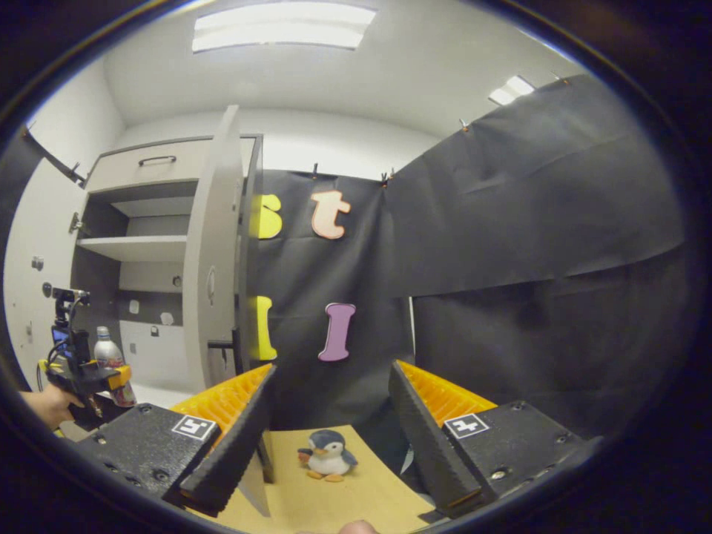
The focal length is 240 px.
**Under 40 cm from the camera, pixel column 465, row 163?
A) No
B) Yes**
A)

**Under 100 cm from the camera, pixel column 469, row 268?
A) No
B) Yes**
B)

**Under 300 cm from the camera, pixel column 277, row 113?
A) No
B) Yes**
B)

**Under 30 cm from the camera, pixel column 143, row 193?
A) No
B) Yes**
A)

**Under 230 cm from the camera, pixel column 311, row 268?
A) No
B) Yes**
B)

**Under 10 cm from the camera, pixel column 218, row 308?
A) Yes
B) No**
B)

